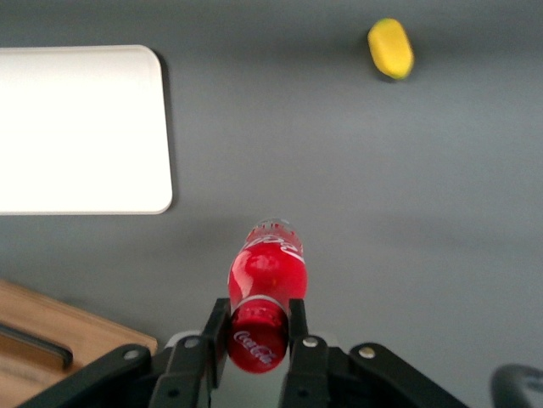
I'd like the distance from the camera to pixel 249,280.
17.4 cm
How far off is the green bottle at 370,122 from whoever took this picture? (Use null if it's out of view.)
null
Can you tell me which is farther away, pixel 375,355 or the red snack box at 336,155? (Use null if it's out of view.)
null
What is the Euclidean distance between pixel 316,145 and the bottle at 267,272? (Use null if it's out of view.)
38.0 cm
